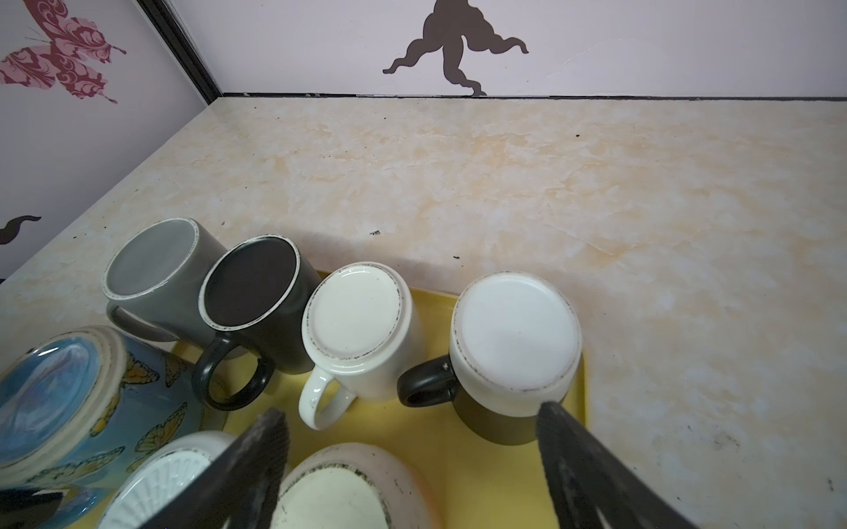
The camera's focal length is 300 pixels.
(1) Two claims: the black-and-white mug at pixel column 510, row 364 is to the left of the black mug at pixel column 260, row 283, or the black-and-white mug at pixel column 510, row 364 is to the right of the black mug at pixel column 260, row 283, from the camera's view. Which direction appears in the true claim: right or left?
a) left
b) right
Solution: b) right
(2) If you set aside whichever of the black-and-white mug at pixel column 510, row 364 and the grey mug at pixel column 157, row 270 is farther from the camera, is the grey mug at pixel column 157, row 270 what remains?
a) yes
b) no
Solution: b) no
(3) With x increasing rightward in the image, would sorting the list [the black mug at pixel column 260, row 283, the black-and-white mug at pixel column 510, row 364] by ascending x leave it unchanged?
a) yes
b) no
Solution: a) yes
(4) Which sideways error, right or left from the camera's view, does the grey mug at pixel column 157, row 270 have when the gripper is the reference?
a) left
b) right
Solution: a) left
